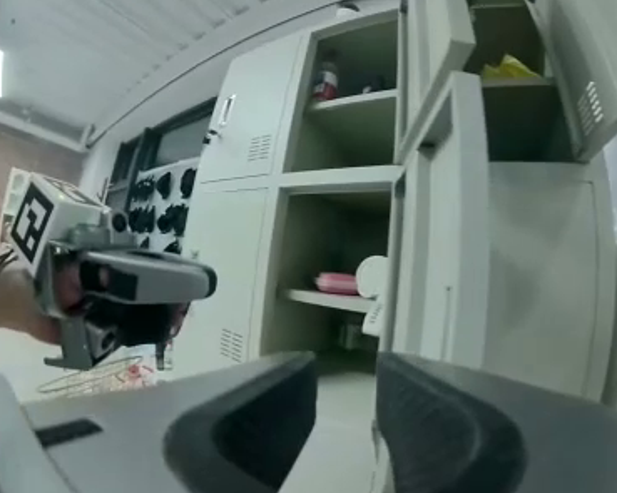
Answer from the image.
Of the point at (159,193) and the point at (316,348), which lies nearer to the camera? Answer: The point at (316,348).
What is the distance between the camera and the point at (549,376)? No need to be exact. Don't use digits. Answer: Twenty-three centimetres.
the point at (500,318) or the point at (522,69) nearer to camera Answer: The point at (500,318).
What's the z-distance of the point at (577,248) from the camera? No need to be exact. Don't use digits. Answer: Twenty-three centimetres.
Depth reading at the point at (348,315)? No need to be exact. Don't use digits. Answer: Seventy-seven centimetres.
Determine the distance from the point at (577,248) to the point at (522,69). No need to be exact. Don't use digits. Answer: Forty-one centimetres.
